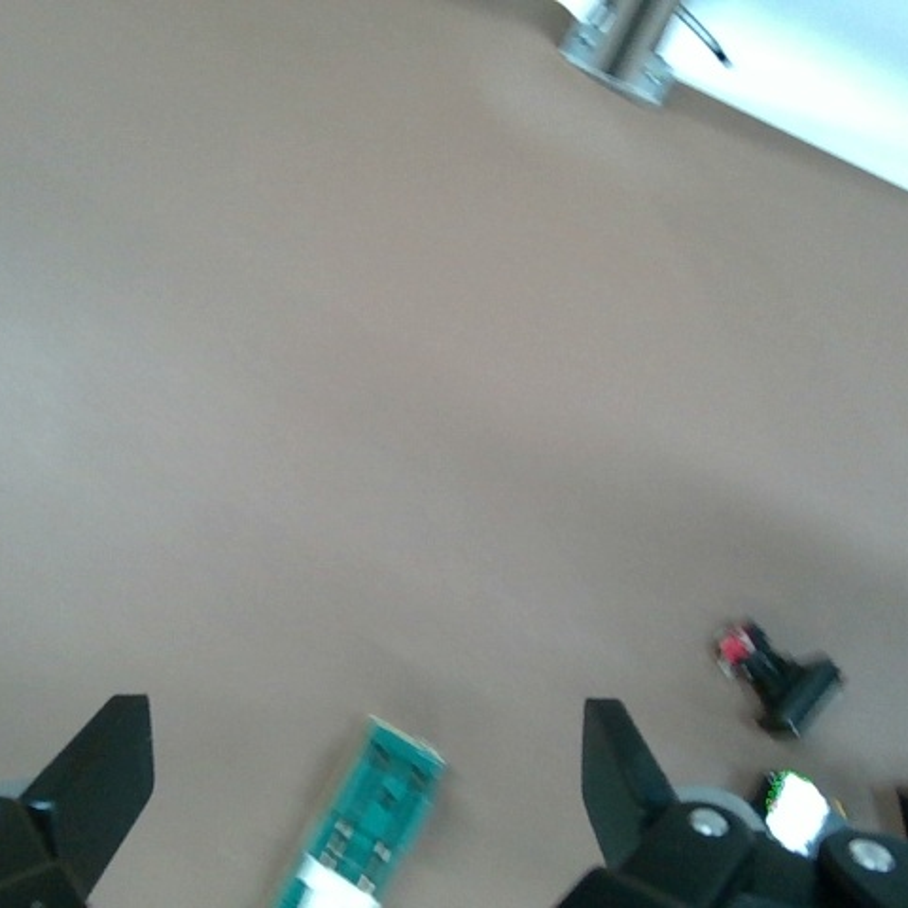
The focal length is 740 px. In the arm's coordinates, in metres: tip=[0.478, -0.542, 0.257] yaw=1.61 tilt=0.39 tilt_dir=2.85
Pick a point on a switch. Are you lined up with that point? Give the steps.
Switch: pixel (369, 818)
Going straight down, the gripper lands at: (337, 701)
Error right in the image ≈ 0.016 m
Error up in the image ≈ -0.055 m
Image right, in the arm's axes = (cos(yaw), sin(yaw)) = (cos(1.61), sin(1.61)) = (-0.039, 0.999)
Image up, in the arm's axes = (-sin(yaw), cos(yaw)) = (-0.999, -0.039)
Move = error right · image right + error up · image up = 0.016 · (-0.039, 0.999) + (-0.055) · (-0.999, -0.039) = (0.054, 0.018) m
Target = tip + move = (0.478, -0.542) + (0.054, 0.018) = (0.532, -0.524) m
Length of the move = √(0.054² + 0.018²) = 0.057 m
Lined up (within 0.02 m)? 0.057 ≥ 0.02, so no
